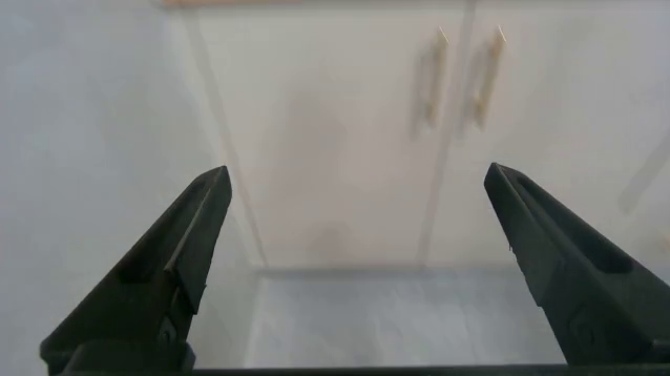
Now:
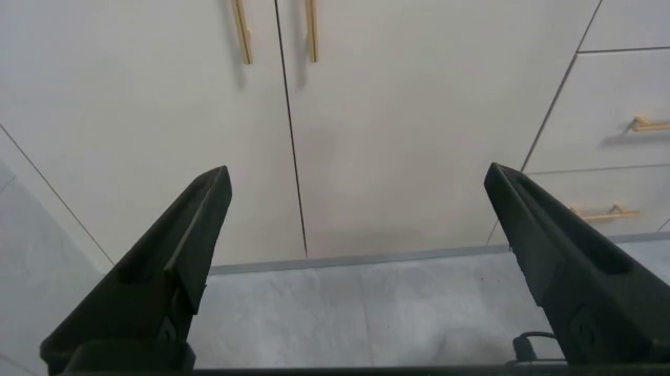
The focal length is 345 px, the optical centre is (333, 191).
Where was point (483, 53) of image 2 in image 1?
[593, 121]
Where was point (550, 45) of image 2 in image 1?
[646, 116]
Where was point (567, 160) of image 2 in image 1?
[647, 198]
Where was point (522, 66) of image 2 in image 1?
[621, 130]
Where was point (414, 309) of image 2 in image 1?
[502, 316]
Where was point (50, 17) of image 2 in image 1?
[303, 98]
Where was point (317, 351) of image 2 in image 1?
[426, 345]
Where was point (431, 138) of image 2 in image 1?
[539, 179]
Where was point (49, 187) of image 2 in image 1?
[247, 206]
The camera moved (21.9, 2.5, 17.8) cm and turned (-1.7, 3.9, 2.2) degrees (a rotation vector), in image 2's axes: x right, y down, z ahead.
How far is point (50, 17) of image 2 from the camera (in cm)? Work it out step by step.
In image 1: (303, 98)
Lens distortion: small
With the camera's turn undone = (303, 98) rotated by (1.7, -3.9, -2.2) degrees = (275, 88)
Parallax in x = 275 - 50 = 225 px
Pixels from centre = 275 - 333 = -58 px
Depth = (focal length * move right - pixels from centre * move ahead) / parallax = (345 * 21.9 - (-58) * 17.8) / 225 = (7555.5 - (-1032.4)) / 225 = 8587.9 / 225 = 38.2 cm
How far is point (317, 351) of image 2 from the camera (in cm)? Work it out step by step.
In image 1: (426, 345)
Lens distortion: small
With the camera's turn undone = (426, 345) rotated by (1.7, -3.9, -2.2) degrees = (406, 327)
Parallax in x = 406 - 317 = 89 px
Pixels from centre = 406 - 333 = 73 px
Depth = (focal length * move right - pixels from centre * move ahead) / parallax = (345 * 21.9 - 73 * 17.8) / 89 = (7555.5 - 1299.4) / 89 = 6256.1 / 89 = 70.3 cm
